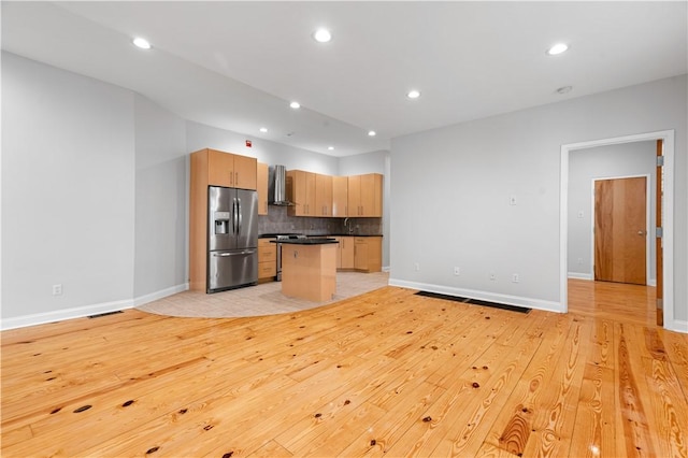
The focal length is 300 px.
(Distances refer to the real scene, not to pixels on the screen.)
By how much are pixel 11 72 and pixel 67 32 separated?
1.03m

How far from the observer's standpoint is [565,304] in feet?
13.2

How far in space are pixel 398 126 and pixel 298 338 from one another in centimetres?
371

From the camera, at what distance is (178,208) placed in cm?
506

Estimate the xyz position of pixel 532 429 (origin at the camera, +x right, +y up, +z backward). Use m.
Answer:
(1.05, -1.12, -1.69)

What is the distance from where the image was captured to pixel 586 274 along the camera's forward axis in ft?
20.8

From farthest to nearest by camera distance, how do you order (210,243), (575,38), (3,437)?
1. (210,243)
2. (575,38)
3. (3,437)

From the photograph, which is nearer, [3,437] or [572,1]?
[3,437]

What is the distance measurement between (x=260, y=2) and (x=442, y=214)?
390 cm

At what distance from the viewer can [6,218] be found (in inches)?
126

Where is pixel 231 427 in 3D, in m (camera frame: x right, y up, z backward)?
(-0.63, -1.11, -1.69)

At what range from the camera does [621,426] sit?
171 cm

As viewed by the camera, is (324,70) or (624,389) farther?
(324,70)

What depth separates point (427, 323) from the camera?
3.55 m

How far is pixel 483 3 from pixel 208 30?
7.28 ft

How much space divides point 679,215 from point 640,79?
1573 millimetres

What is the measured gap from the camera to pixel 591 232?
628cm

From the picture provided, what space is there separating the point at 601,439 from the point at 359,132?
5472mm

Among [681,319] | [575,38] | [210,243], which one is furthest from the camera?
[210,243]

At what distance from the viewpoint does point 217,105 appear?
465cm

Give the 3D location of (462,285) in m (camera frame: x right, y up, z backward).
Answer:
(1.91, -0.91, -4.87)

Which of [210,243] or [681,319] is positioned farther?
[210,243]

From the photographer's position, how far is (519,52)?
287 centimetres
